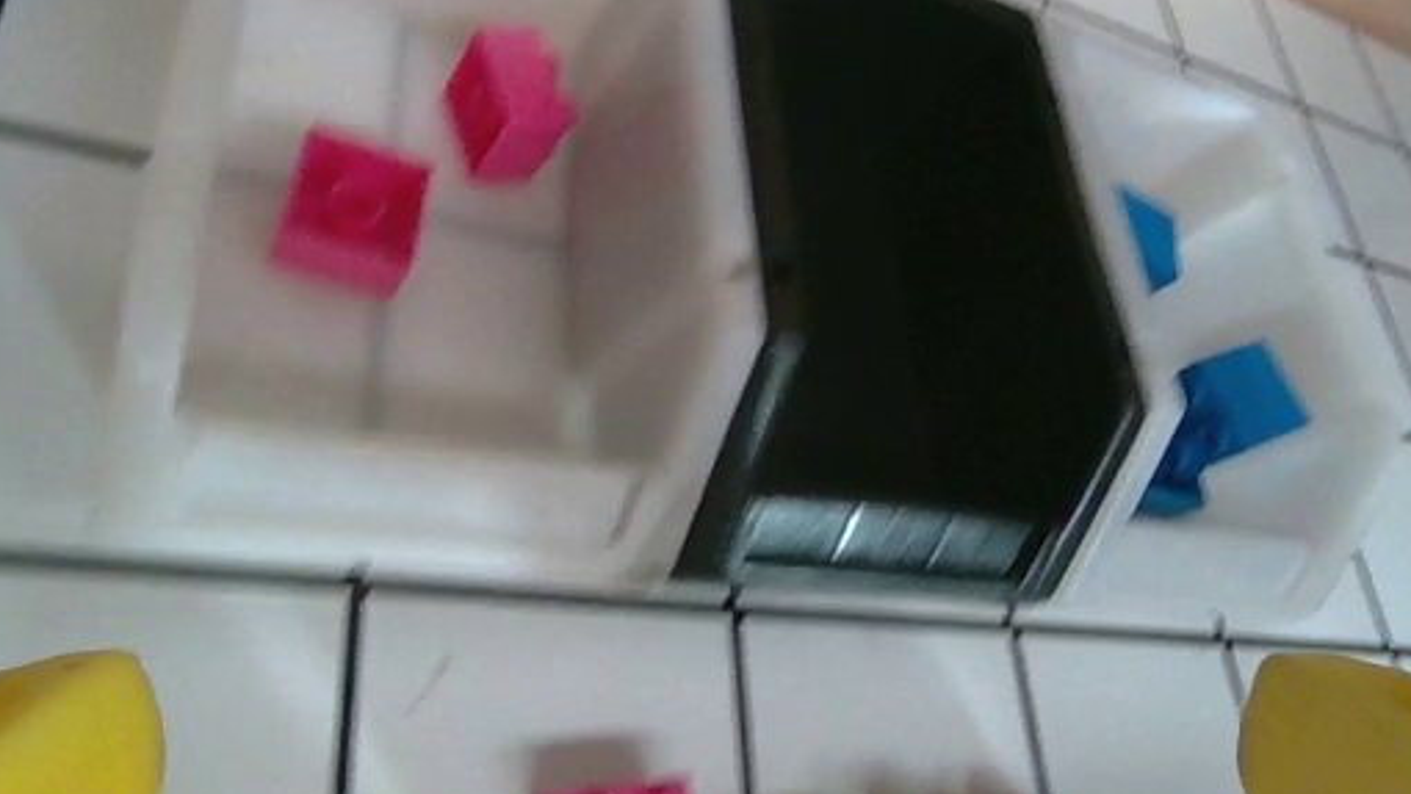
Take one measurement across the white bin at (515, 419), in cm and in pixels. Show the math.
Real size ≈ 12.1 cm
Edge pixels: (160, 123), (751, 216)
Size in the image = √((751 − 160)² + (216 − 123)²) = 598 px
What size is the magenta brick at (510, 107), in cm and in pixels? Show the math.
Real size ≈ 4.2 cm
Edge pixels: (484, 29), (533, 176)
Size in the image = √((533 − 484)² + (176 − 29)²) = 155 px
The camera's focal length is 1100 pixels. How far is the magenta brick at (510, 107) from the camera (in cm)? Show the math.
Distance = focal length × real size / size in the image = 1100 × 4.2 / 155 = 29.8 cm
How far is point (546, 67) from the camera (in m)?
0.301
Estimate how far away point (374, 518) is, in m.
0.219
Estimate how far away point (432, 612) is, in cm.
25.2
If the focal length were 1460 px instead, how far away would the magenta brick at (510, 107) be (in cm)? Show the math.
Distance = focal length × real size / size in the image = 1460 × 4.2 / 155 = 39.6 cm
